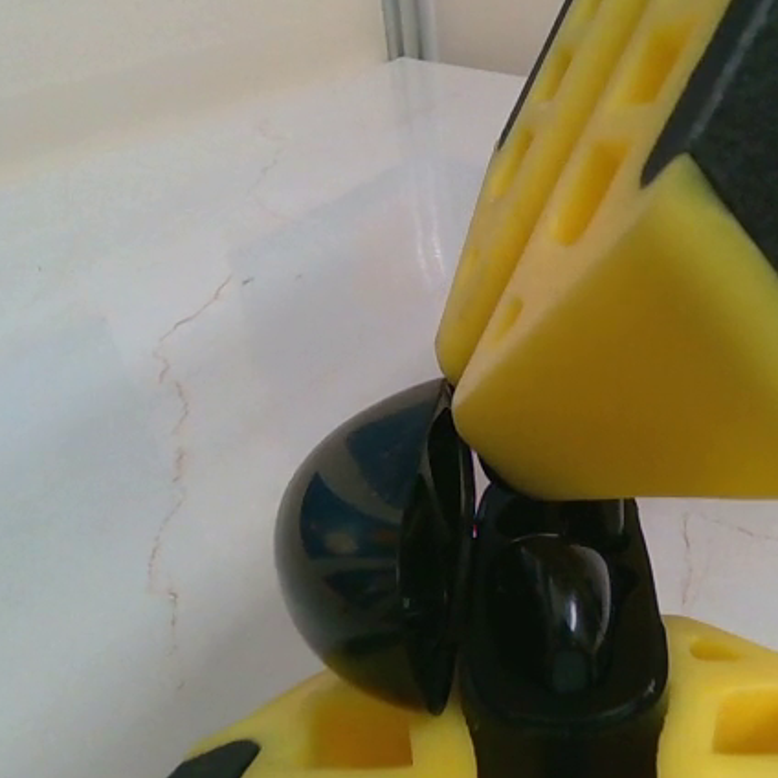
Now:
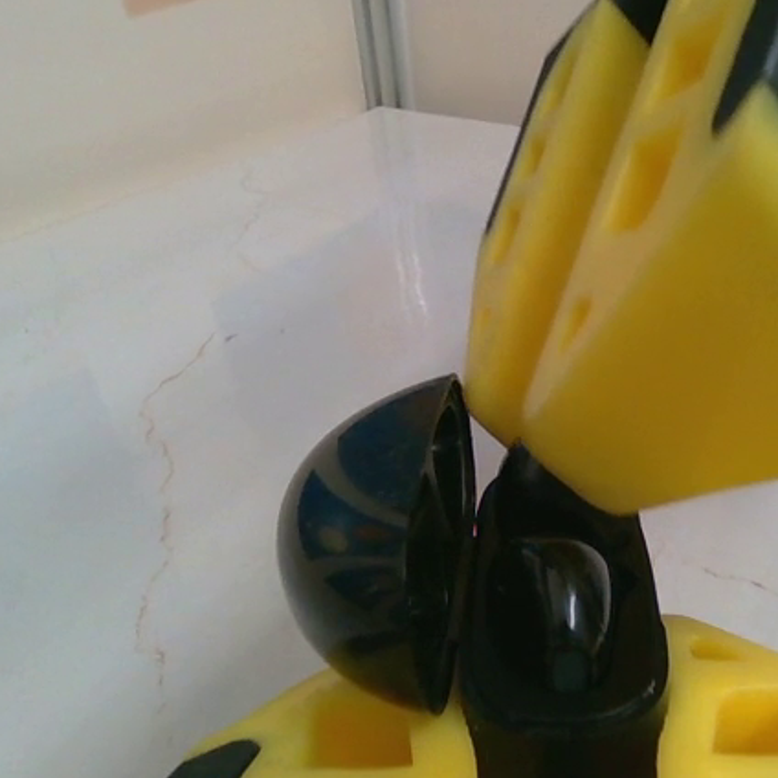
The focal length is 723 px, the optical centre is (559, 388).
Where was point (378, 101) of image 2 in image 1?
[400, 52]
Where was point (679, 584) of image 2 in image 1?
[712, 544]
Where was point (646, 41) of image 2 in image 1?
moved
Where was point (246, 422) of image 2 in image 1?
[263, 366]
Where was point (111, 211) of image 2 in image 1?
[125, 154]
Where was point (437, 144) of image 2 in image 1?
[460, 96]
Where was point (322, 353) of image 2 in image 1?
[341, 299]
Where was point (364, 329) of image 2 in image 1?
[384, 277]
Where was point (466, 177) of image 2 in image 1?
[490, 129]
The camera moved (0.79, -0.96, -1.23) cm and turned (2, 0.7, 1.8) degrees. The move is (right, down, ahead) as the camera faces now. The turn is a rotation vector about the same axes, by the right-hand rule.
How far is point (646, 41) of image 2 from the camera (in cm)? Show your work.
In image 1: it moved, so can't triangulate
Depth ≈ 10.2 cm
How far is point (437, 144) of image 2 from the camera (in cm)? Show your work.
In image 1: (460, 96)
Lens distortion: small
Corrected for the turn = (460, 96) rotated by (-2, -0.7, -1.8) degrees = (444, 128)
Shift in y = 128 - 144 = -16 px
Pixels from centre = 128 - 388 = -260 px
Depth = (focal length · move down - pixels from centre · move ahead) / shift = (723 · (-0.96) - (-260) · (-1.23)) / (-16) = (-694.08 - 319.8) / (-16) = -1013.88 / (-16) = 63.4 cm
